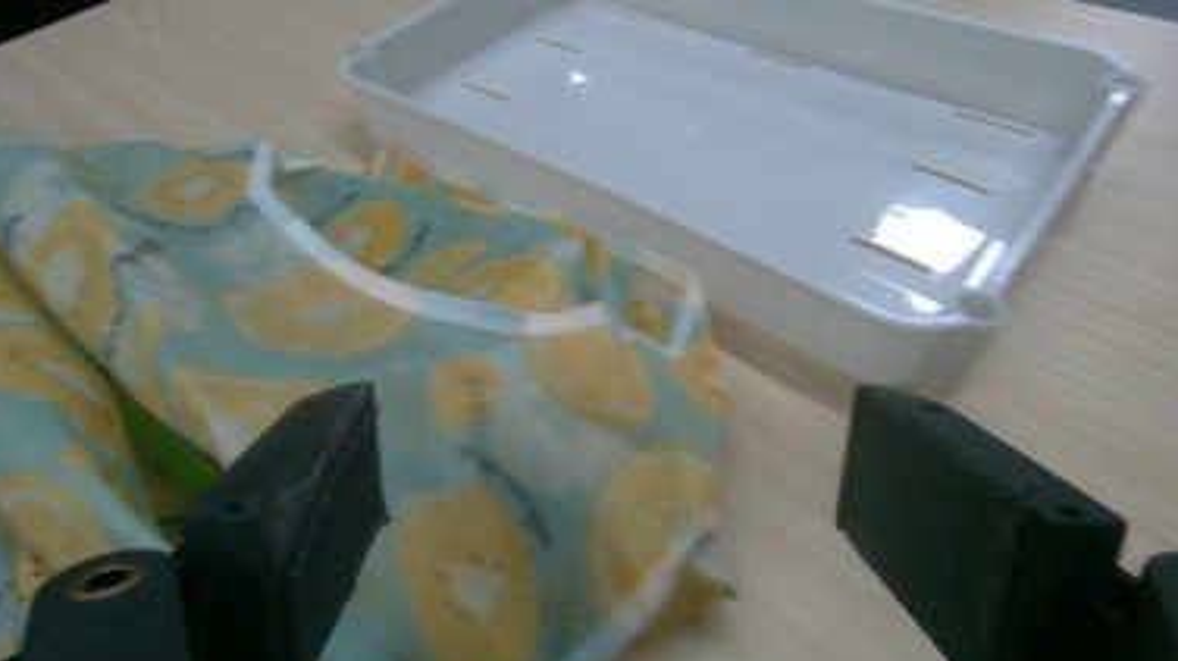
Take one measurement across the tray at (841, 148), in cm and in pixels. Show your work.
True size ~ 31.5 cm
Edges: (344, 68), (1043, 229)
Size in the image = sqrt((1043 - 344)**2 + (229 - 68)**2) = 717 px
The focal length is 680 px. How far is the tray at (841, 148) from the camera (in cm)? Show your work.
Depth = focal length * true size / size in the image = 680 * 31.5 / 717 = 29.9 cm
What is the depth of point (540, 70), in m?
0.396
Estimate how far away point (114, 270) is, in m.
0.195
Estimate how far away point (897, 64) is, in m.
0.351
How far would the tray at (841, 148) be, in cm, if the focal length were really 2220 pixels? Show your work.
Depth = focal length * true size / size in the image = 2220 * 31.5 / 717 = 97.5 cm
